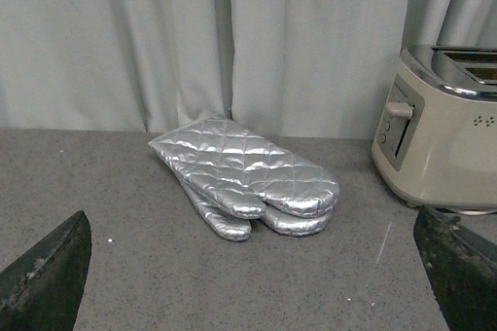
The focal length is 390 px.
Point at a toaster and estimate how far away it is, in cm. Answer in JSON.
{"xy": [448, 142], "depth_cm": 46.2}
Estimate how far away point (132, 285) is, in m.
0.414
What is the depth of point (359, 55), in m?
0.598
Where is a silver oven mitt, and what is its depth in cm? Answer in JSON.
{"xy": [234, 174], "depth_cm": 53.7}
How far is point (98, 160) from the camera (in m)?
0.615
